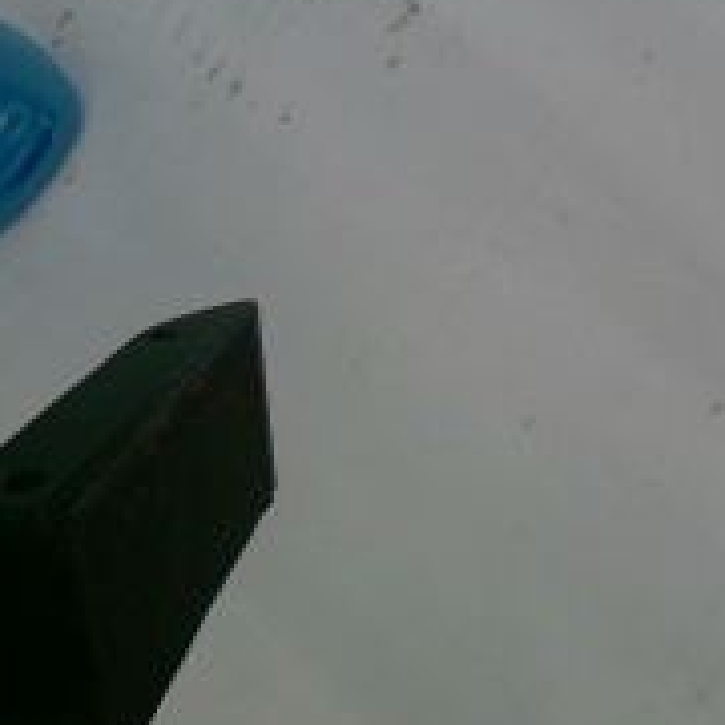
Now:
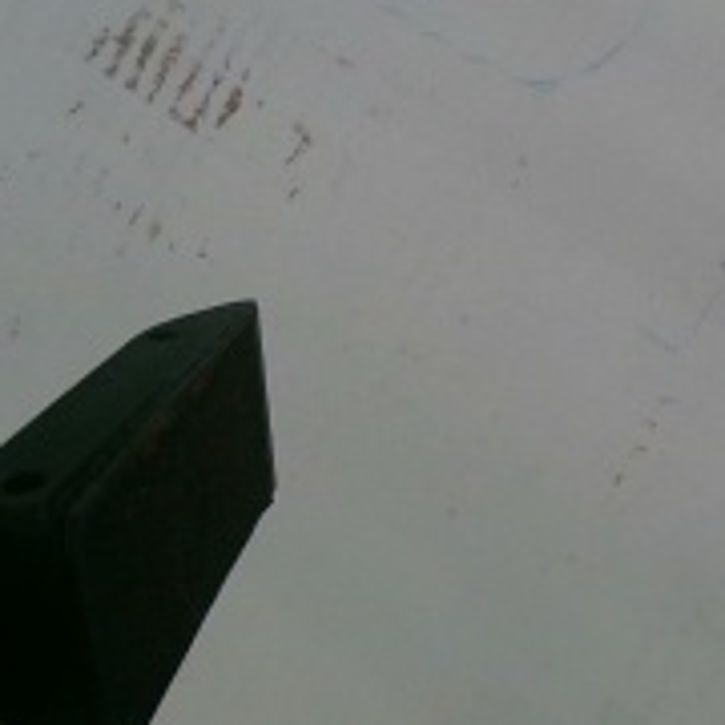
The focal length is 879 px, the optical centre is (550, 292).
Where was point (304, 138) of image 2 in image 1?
[411, 7]
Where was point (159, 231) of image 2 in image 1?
[240, 88]
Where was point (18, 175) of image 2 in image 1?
[92, 12]
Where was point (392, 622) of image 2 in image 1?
[449, 533]
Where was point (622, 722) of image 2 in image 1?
[691, 670]
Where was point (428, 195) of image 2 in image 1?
[542, 82]
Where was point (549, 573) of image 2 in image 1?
[629, 501]
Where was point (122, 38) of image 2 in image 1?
out of view
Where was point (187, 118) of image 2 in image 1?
out of view
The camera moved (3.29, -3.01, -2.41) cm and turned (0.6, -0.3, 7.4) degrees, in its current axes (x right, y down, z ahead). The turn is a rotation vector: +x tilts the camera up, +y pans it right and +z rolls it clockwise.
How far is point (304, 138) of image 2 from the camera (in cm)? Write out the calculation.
Match in image 1: (411, 7)
Lens distortion: small
With the camera's turn undone = (411, 7) rotated by (-0.6, 0.3, -7.4) degrees = (381, 37)
Shift in y = 37 - 138 = -101 px
Pixels from centre = 37 - 292 = -255 px
Depth = (focal length * move down - pixels from centre * move ahead) / shift = (879 * (-3.01) - (-255) * (-2.41)) / (-101) = (-2645.79 - 614.55) / (-101) = -3260.34 / (-101) = 32.3 cm
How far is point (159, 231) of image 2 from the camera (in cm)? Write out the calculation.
Match in image 1: (240, 88)
Lens distortion: small
With the camera's turn undone = (240, 88) rotated by (-0.6, 0.3, -7.4) degrees = (223, 139)
Shift in y = 139 - 231 = -92 px
Pixels from centre = 139 - 292 = -153 px
Depth = (focal length * move down - pixels from centre * move ahead) / shift = (879 * (-3.01) - (-153) * (-2.41)) / (-92) = (-2645.79 - 368.73) / (-92) = -3014.52 / (-92) = 32.8 cm
